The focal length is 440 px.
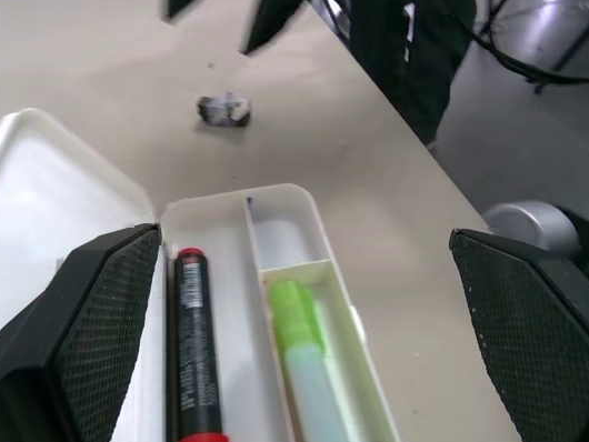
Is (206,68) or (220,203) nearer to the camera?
(220,203)

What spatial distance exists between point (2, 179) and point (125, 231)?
3.58 inches

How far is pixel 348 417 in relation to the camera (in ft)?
0.620

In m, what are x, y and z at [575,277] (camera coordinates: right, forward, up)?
(0.046, 0.073, -0.009)

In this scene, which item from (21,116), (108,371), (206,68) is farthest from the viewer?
(206,68)

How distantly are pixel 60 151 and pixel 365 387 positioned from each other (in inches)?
6.58

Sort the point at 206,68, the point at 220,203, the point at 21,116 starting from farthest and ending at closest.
the point at 206,68 → the point at 220,203 → the point at 21,116

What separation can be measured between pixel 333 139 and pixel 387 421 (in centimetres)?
20.1

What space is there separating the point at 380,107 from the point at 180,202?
7.38 inches

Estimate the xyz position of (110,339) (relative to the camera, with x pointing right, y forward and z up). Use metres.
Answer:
(-0.030, 0.071, -0.019)

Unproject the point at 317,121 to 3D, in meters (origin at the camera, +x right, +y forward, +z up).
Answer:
(0.017, 0.335, 0.076)

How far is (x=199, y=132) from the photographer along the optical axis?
0.320 meters

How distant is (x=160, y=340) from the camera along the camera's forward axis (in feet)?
0.653

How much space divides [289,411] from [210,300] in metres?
0.068

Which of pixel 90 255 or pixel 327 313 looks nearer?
pixel 90 255

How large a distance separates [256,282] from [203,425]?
7.8cm

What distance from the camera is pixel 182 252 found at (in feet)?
0.749

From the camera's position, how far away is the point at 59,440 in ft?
0.200

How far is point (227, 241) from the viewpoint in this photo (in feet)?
0.810

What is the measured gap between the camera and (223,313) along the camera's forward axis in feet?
0.716

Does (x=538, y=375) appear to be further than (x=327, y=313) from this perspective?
No

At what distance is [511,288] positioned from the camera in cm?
7.9

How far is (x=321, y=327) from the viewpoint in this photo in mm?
215
